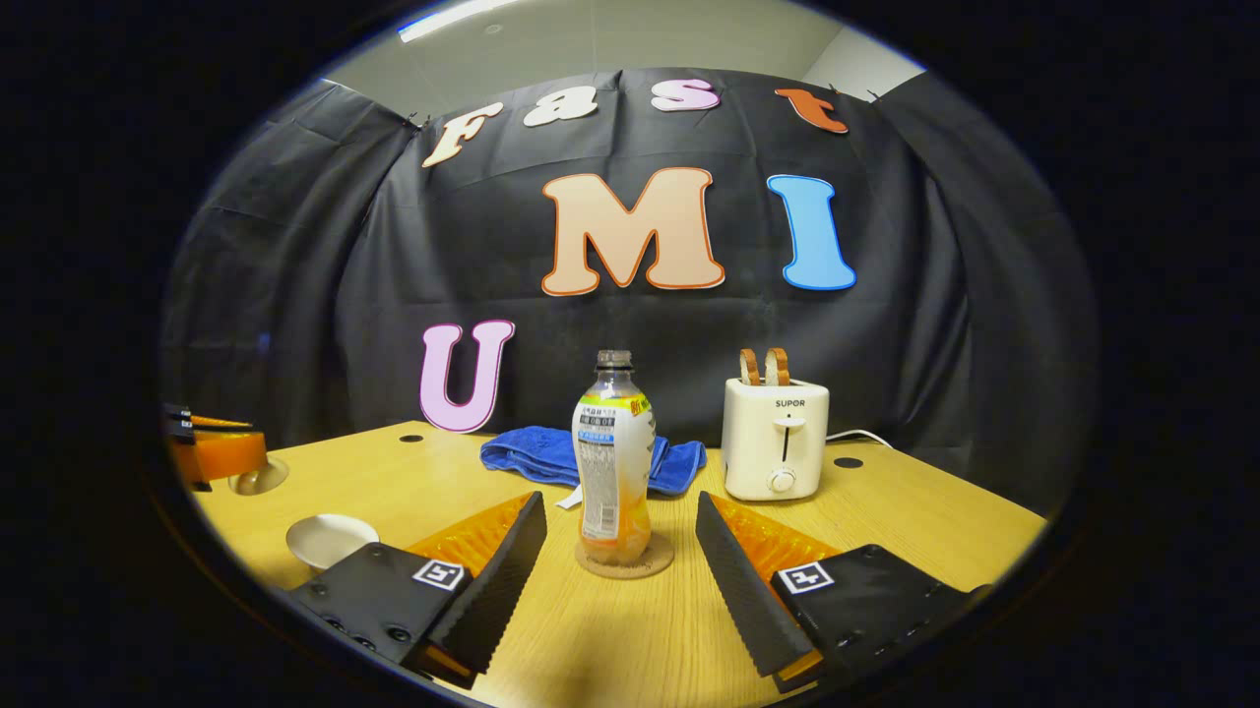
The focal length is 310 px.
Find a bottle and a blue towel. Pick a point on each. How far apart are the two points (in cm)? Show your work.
Bottle: pixel (614, 421), depth ≈ 21.6 cm
Blue towel: pixel (532, 450), depth ≈ 49.6 cm
Offset across the image ≈ 20.1 cm
Depth offset = 49.6 - 21.6 = 28.0 cm
Straight-line distance = √(offset across the image² + depth offset²) = √(20.1² + 28.0²) = 34.5 cm
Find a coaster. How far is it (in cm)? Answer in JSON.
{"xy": [654, 561], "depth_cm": 24.5}
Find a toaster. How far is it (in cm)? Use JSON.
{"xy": [772, 414], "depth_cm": 34.0}
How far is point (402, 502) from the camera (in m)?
0.30
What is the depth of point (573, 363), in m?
0.66
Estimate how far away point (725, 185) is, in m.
0.56
